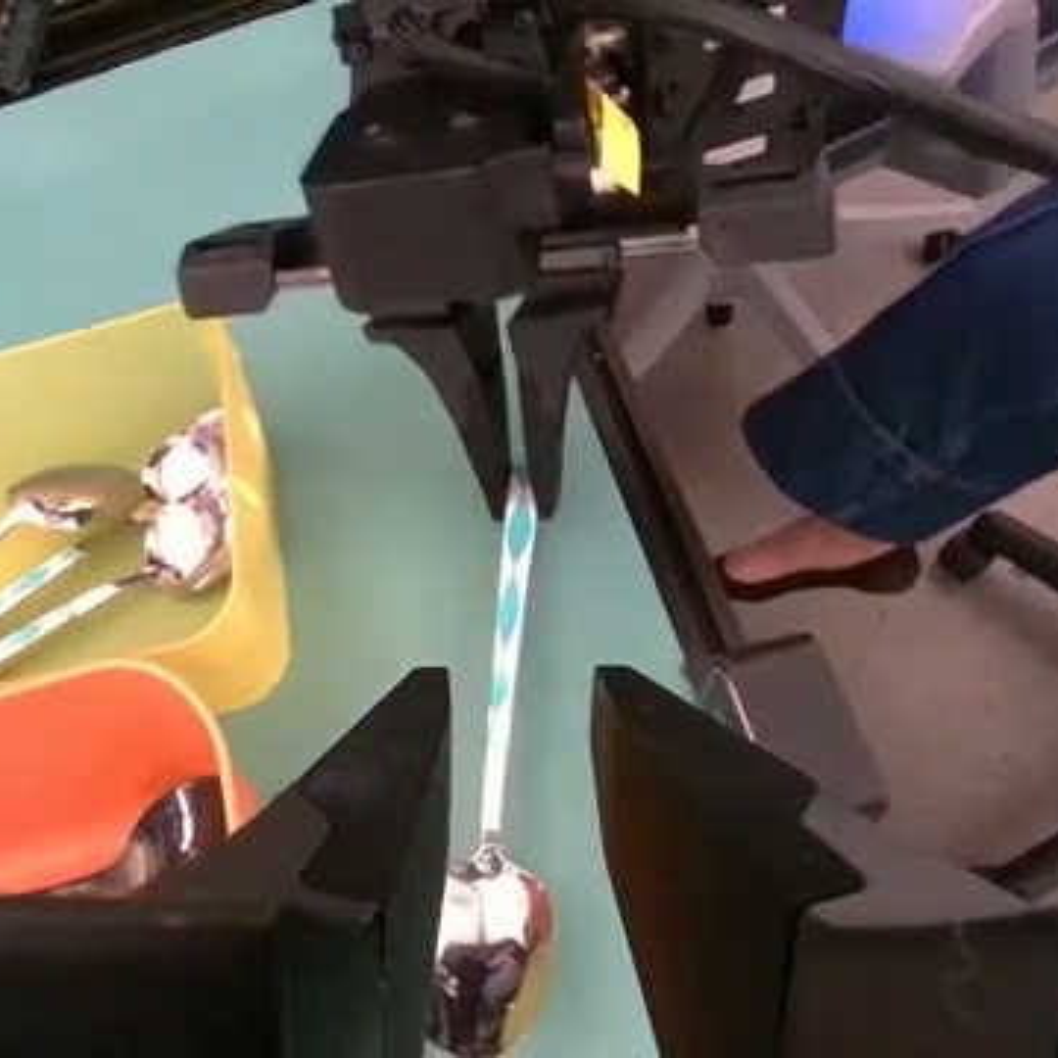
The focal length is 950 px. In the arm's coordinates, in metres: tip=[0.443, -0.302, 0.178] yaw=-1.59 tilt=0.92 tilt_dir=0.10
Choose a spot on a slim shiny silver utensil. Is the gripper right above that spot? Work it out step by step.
Slim shiny silver utensil: pixel (180, 824)
Where the gripper would land: (577, 954)
Error right in the image ≈ -0.108 m
Error up in the image ≈ 0.033 m
Image right, in the arm's axes = (cos(yaw), sin(yaw)) = (cos(-1.59), sin(-1.59)) = (-0.019, -1.000)
Image up, in the arm's axes = (-sin(yaw), cos(yaw)) = (1.000, -0.019)
Move = error right * image right + error up * image up = -0.108 * (-0.019, -1.000) + 0.033 * (1.000, -0.019) = (0.035, 0.107) m
Target = tip + move = (0.443, -0.302) + (0.035, 0.107) = (0.478, -0.195) m
Distance to move = sqrt(0.035^2 + 0.107^2) = 0.113 m
Lined up (within 0.02 m)? 0.113 >= 0.02, so no
